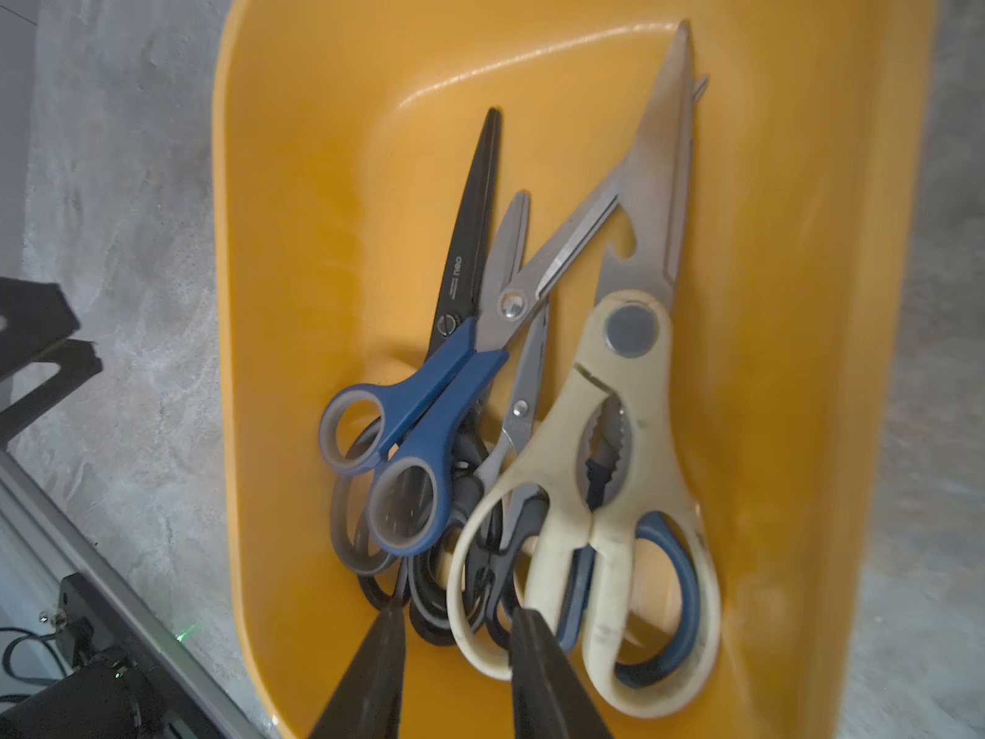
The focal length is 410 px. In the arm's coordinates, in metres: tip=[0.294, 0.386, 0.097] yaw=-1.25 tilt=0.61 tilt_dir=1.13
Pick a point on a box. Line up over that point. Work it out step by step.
Box: at (299, 193)
Going straight down, the gripper lands at: (523, 546)
Error right in the picture ≈ -0.084 m
Error up in the picture ≈ 0.112 m
Picture right, in the arm's axes = (cos(yaw), sin(yaw)) = (cos(-1.25), sin(-1.25)) = (0.315, -0.949)
Picture up, in the arm's axes = (-sin(yaw), cos(yaw)) = (0.949, 0.315)
Move = error right · picture right + error up · picture up = -0.084 · (0.315, -0.949) + 0.112 · (0.949, 0.315) = (0.080, 0.115) m
New position = tip + move = (0.294, 0.386) + (0.080, 0.115) = (0.374, 0.501) m
Length of the move = √(0.080² + 0.115²) = 0.140 m
Lined up to begin with (within 0.02 m)? 0.140 ≥ 0.02, so no
